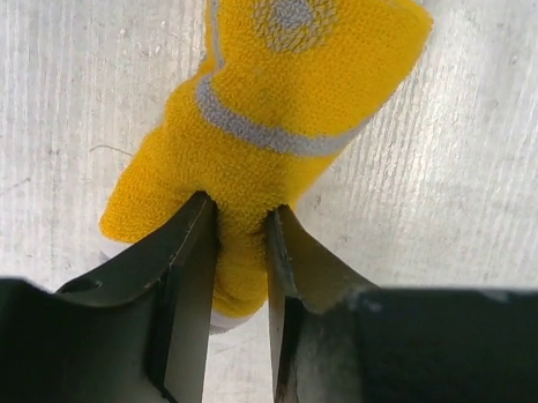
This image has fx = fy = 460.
Q1. Looking at this frame, how far are the fingertips from the yellow cloth located at [313, 43], in cm? Leave out the unit.
A1. 6

